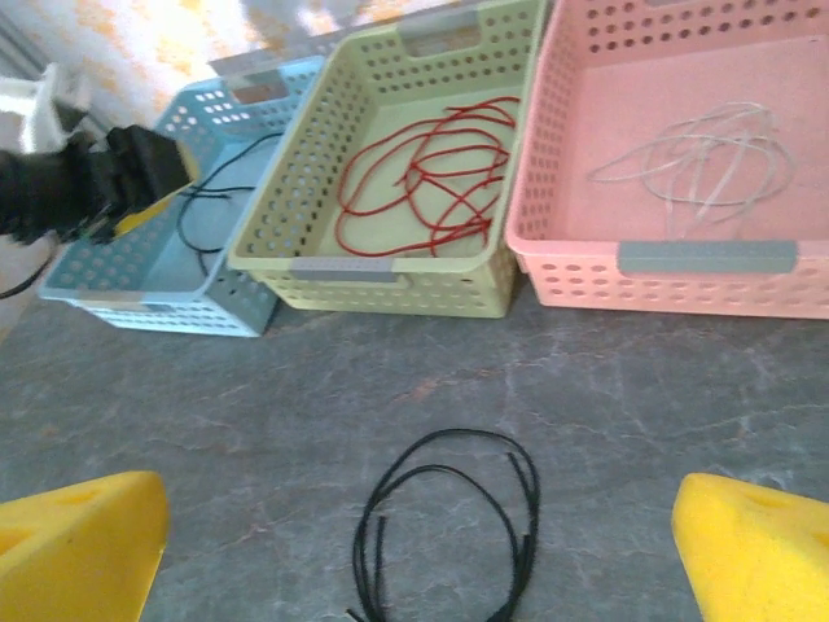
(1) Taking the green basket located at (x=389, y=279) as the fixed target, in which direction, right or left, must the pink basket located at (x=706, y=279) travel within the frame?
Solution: Left
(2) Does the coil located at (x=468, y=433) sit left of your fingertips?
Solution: Nope
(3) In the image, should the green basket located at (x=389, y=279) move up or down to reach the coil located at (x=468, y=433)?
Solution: Down
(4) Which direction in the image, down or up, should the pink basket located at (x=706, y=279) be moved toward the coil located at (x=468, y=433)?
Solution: Down
